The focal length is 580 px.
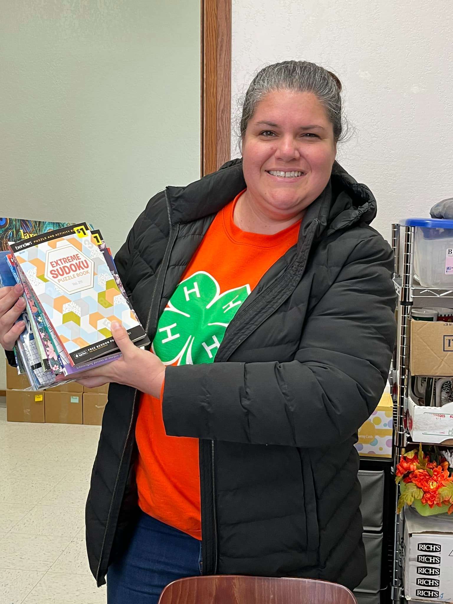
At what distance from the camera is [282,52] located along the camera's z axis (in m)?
2.16

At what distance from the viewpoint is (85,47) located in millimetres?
3605

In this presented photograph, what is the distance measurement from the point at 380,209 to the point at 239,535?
1.45m

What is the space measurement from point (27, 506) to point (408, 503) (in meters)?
2.02

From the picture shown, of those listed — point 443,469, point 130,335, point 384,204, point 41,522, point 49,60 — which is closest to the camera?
point 130,335

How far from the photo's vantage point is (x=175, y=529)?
1179 mm

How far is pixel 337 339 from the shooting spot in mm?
1036

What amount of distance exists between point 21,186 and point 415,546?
10.9 feet

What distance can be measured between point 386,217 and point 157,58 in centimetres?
197

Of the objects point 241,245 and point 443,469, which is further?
point 443,469

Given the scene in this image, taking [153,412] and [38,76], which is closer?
[153,412]

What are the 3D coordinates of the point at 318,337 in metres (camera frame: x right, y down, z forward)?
(0.17, 0.07, 1.05)

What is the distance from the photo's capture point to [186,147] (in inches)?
134

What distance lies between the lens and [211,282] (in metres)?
1.19

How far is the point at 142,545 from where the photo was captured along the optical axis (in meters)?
1.21

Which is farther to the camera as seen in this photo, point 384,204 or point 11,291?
point 384,204

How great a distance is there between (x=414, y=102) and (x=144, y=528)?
174cm

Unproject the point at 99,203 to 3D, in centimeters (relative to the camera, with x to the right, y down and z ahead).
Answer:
(-85, -66, 387)

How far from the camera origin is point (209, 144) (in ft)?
7.36

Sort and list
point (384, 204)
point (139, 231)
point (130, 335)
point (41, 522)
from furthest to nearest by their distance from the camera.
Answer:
point (41, 522)
point (384, 204)
point (139, 231)
point (130, 335)

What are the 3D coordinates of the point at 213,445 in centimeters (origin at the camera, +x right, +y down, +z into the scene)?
(-2, 27, 109)

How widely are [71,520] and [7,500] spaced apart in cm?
42

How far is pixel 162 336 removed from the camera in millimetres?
1170
